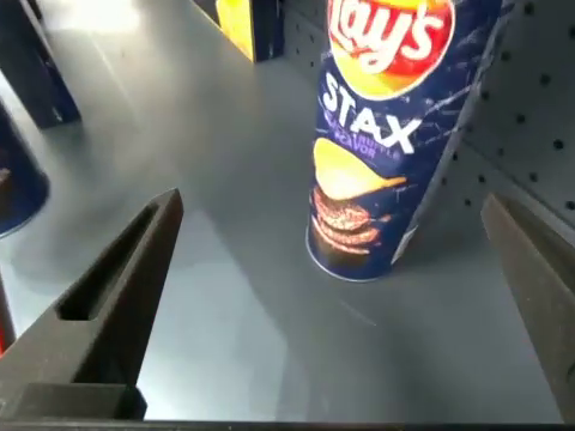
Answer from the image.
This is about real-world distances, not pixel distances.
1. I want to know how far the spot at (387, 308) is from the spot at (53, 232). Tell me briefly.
roughly 9.4 inches
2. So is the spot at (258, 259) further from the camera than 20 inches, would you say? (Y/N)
N.
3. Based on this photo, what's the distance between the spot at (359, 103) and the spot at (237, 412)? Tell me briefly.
6.9 inches or so.
